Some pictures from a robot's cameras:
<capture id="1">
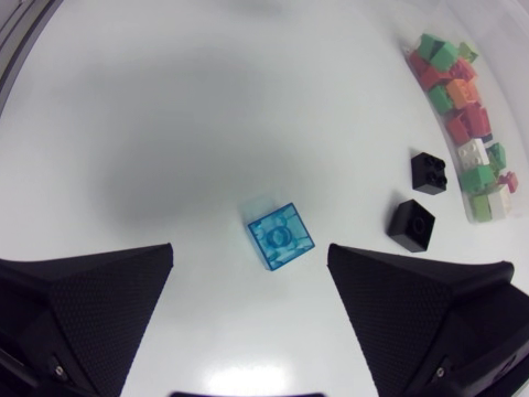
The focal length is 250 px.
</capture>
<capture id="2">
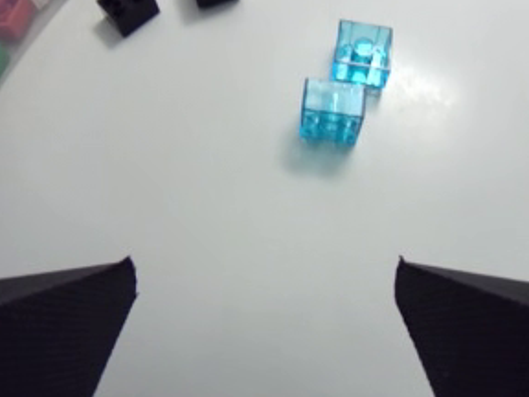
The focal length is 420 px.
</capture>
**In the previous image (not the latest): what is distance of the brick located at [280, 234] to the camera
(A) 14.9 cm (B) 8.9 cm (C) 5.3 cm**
(A)

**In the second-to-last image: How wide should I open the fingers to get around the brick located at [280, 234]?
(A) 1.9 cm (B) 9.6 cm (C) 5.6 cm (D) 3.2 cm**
(D)

